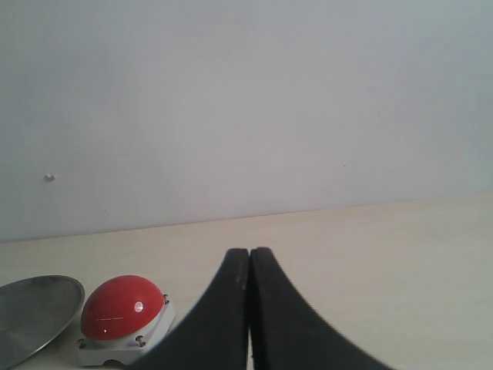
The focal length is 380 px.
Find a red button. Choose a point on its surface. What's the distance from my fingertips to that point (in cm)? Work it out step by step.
Where the fingertips would meet: pixel (250, 277), depth: about 12.0 cm
Red button: pixel (124, 306), depth: about 41.1 cm
Forward = object depth - fingertip depth = 41.1 - 12.0 = 29.1 cm
Right of the fingertips: about -13.1 cm
Down from the fingertips: about 11.2 cm
Straight-line distance = sqrt(forward^2 + right^2 + down^2) = sqrt(29.1^2 + (-13.1)^2 + 11.2^2) = 33.8 cm
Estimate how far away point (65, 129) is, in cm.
69.0
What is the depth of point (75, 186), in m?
0.730
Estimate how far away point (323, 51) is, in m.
0.640
